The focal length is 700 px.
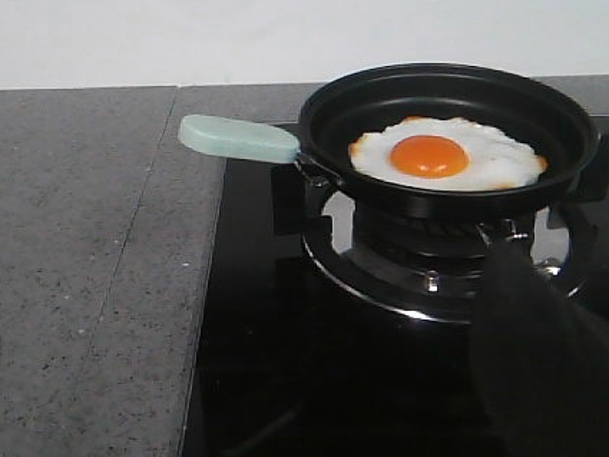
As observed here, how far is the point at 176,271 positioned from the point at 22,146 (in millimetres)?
233

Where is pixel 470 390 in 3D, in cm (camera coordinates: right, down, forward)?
(8.0, 7.7, 35.9)

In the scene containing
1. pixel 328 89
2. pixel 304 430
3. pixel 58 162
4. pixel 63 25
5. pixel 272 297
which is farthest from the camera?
pixel 63 25

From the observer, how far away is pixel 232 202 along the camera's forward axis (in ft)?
1.660

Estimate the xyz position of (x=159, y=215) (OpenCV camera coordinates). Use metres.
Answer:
(-0.103, -0.009, 0.495)

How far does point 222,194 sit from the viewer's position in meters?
0.515

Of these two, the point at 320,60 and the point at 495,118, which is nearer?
the point at 495,118

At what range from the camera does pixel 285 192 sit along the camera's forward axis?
1.391 feet

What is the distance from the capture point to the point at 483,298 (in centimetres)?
10.8

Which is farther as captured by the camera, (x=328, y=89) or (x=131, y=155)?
(x=131, y=155)

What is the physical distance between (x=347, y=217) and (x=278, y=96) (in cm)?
23.9

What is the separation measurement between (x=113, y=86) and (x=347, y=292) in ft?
1.287

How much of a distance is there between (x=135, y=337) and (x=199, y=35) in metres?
0.363

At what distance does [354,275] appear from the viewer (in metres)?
0.417

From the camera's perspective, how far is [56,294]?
42.3 cm

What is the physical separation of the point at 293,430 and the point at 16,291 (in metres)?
0.198

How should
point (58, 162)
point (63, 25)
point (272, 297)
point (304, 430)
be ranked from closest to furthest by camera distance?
point (304, 430) → point (272, 297) → point (58, 162) → point (63, 25)

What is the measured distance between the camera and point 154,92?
0.678 m

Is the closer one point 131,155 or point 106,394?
point 106,394

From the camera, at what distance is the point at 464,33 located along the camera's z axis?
670 mm

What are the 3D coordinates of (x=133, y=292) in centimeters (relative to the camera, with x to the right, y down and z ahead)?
(-10.3, 3.9, 42.4)

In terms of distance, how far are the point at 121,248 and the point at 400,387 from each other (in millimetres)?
206

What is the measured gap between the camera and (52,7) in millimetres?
637
